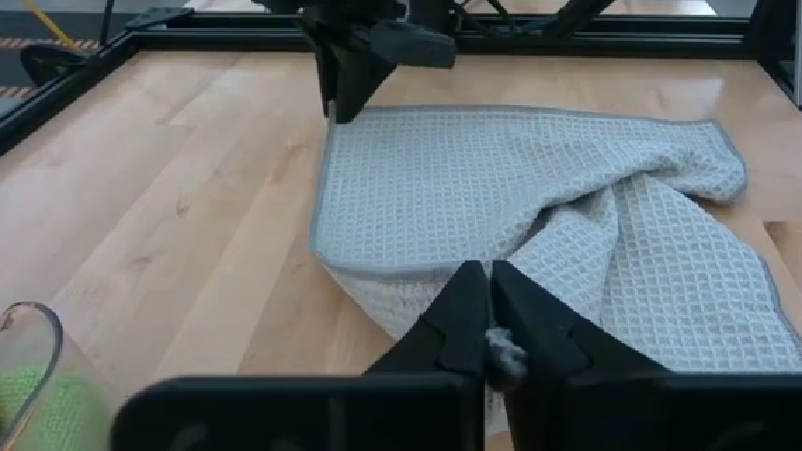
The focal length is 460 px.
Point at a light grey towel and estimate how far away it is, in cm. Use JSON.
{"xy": [524, 181], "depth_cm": 33.8}
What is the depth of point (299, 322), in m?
0.271
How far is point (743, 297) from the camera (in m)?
0.254
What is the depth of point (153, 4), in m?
3.014
